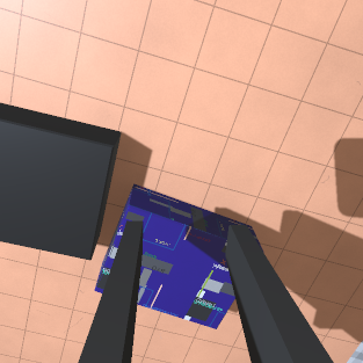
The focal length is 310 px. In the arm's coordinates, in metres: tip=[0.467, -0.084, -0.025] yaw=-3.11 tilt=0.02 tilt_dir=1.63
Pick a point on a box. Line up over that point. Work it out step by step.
Box: pixel (178, 258)
Spot straight below the gripper: (178, 175)
Error right in the image: about 0.001 m
Error up in the image: about -0.035 m
Image right, in the arm's axes = (cos(yaw), sin(yaw)) = (cos(-3.11), sin(-3.11)) = (-1.000, -0.032)
Image up, in the arm's axes = (-sin(yaw), cos(yaw)) = (0.032, -1.000)
Move = error right * image right + error up * image up = 0.001 * (-1.000, -0.032) + (-0.035) * (0.032, -1.000) = (-0.002, 0.035) m
New position = tip + move = (0.467, -0.084) + (-0.002, 0.035) = (0.465, -0.049) m
Length of the move = sqrt((-0.002)^2 + 0.035^2) = 0.035 m
Lined up before the move (within 0.02 m)? 0.035 >= 0.02, so no
